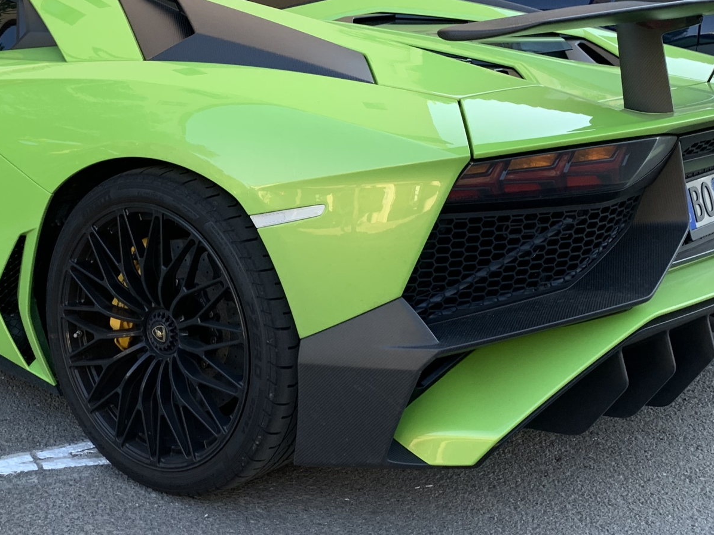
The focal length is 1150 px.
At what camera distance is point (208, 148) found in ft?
7.78

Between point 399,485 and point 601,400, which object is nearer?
point 601,400

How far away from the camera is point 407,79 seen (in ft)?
8.02

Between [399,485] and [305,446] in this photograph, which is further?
[399,485]

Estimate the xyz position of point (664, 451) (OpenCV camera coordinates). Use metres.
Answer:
(0.81, 0.48, 3.17)

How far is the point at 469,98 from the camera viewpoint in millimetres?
2335

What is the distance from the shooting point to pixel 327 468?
293 centimetres

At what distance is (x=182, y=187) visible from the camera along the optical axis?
2.43m

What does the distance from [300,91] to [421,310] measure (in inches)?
20.4

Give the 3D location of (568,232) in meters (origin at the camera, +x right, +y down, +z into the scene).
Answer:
(0.43, -0.07, 2.44)

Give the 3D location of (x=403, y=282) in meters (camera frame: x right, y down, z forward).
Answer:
(0.09, 0.03, 2.26)

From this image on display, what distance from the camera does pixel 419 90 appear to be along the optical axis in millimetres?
2372

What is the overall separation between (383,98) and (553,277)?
521mm

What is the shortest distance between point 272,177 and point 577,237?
2.16 ft

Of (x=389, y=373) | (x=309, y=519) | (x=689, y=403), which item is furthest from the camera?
(x=689, y=403)

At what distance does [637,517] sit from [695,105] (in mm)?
963

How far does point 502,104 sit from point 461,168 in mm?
222

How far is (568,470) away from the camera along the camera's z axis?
302cm

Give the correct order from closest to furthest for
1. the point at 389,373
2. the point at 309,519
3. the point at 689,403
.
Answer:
the point at 389,373
the point at 309,519
the point at 689,403

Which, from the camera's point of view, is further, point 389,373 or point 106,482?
point 106,482

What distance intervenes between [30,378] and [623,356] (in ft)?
4.77

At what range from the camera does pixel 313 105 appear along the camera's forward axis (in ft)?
7.64

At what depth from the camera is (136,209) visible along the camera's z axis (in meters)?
2.51
